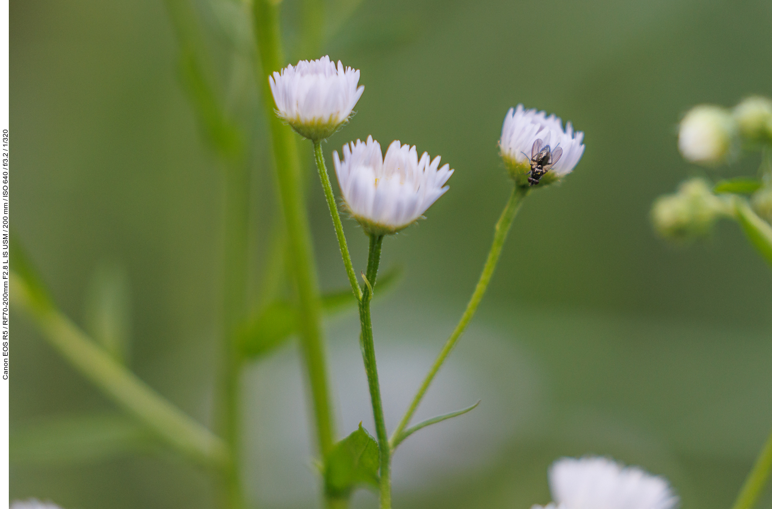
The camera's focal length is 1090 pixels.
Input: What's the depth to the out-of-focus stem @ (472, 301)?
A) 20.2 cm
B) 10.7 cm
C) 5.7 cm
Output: B
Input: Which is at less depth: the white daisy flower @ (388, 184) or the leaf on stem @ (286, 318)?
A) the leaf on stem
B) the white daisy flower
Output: B
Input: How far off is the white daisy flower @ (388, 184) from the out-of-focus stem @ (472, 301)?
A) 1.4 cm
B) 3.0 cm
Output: A
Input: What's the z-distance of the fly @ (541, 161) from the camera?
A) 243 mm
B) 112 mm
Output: B
